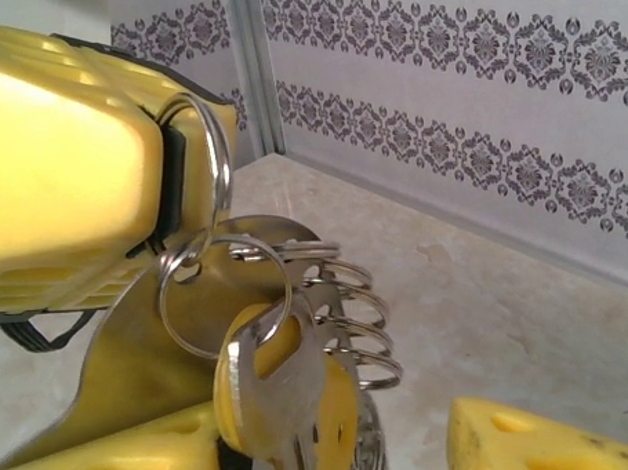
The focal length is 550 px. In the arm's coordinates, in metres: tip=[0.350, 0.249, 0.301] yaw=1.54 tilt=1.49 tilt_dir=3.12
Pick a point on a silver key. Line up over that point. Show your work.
Silver key: pixel (265, 423)
Where the gripper would land: (349, 424)
Gap right in the image ≈ -0.010 m
Gap up in the image ≈ -0.014 m
Image right, in the arm's axes = (cos(yaw), sin(yaw)) = (cos(1.54), sin(1.54)) = (0.031, 1.000)
Image up, in the arm's axes = (-sin(yaw), cos(yaw)) = (-1.000, 0.031)
Move = gap right · image right + gap up · image up = -0.010 · (0.031, 1.000) + (-0.014) · (-1.000, 0.031) = (0.014, -0.010) m
Target = tip + move = (0.350, 0.249) + (0.014, -0.010) = (0.364, 0.239) m
Length of the move = √(0.014² + (-0.010)²) = 0.017 m
Lined up before the move (within 0.02 m)? 0.017 < 0.02, so yes
